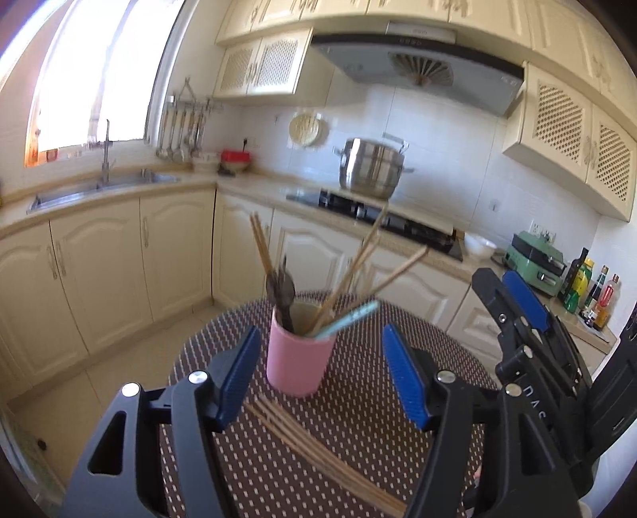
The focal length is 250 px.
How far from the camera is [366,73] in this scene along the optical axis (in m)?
1.02

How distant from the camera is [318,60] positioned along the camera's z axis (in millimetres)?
1046

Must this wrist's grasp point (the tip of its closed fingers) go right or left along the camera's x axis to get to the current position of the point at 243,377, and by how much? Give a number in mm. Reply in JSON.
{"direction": "left", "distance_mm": 31}

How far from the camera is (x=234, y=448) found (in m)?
0.21

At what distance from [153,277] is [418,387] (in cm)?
124.7

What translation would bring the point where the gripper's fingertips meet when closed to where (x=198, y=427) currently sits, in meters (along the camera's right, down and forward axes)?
(-0.035, 0.011, -0.078)

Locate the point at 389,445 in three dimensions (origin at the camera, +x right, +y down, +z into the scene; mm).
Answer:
(89, 230, 246)

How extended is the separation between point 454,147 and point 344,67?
2.379ft

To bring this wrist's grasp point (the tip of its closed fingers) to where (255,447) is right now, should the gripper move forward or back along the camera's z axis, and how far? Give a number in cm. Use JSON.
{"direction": "forward", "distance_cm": 8.6}

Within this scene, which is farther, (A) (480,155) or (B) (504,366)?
(A) (480,155)

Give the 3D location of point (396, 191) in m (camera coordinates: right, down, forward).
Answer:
(0.423, -0.415, 1.273)

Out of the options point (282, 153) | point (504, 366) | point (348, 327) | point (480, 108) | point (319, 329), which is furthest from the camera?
point (282, 153)

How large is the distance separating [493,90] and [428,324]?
100.6cm

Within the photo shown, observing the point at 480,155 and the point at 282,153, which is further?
the point at 282,153

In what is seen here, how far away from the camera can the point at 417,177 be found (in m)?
1.19

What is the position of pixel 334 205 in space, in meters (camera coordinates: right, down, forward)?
(0.063, -0.278, 1.083)

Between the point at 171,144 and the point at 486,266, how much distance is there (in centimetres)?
188.6

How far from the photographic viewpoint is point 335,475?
20.1cm

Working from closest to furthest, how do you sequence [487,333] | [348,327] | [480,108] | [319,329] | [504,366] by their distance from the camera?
1. [504,366]
2. [319,329]
3. [348,327]
4. [487,333]
5. [480,108]

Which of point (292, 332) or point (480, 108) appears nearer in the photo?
point (292, 332)

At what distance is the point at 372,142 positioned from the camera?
36.75 inches

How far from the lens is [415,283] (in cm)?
79.5

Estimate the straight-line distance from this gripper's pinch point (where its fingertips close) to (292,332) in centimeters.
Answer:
18.2

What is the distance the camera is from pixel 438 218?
3.359 ft

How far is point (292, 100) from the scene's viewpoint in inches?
49.26

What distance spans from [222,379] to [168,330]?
1.37 m

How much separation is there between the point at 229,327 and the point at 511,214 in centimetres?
135.9
